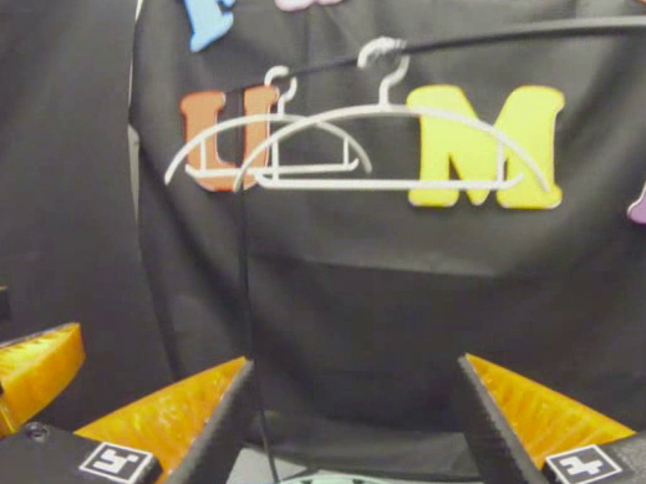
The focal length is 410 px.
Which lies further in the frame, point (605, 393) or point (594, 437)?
point (605, 393)

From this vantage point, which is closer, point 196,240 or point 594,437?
point 594,437

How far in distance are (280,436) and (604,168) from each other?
1.30m

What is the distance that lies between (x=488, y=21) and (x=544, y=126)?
0.32 m

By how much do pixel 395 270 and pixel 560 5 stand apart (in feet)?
2.83

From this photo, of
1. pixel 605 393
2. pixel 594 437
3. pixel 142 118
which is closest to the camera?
pixel 594 437

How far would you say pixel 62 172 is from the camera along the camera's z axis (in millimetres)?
944

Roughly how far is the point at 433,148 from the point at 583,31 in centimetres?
62.0

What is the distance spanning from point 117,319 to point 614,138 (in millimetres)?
1459

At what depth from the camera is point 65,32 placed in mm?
841

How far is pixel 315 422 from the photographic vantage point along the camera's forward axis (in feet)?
3.84

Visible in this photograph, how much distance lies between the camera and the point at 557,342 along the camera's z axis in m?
0.86

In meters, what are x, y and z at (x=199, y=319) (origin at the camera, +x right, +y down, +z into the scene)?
(-0.385, 0.276, 1.177)

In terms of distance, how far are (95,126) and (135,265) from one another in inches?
19.68

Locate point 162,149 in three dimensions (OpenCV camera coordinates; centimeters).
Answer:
(-49.0, -30.4, 109.8)

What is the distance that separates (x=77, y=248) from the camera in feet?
3.27

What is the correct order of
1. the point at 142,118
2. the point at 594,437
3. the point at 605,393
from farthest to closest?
the point at 142,118 > the point at 605,393 > the point at 594,437

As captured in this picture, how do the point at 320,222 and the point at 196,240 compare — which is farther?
the point at 196,240

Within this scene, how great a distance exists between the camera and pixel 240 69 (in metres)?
0.97

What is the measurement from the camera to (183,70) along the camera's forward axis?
103.1cm

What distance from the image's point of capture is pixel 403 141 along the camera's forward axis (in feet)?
2.82

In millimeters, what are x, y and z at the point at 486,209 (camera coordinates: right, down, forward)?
(365, -79, 833)

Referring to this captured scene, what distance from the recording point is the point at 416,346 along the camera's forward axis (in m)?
0.98
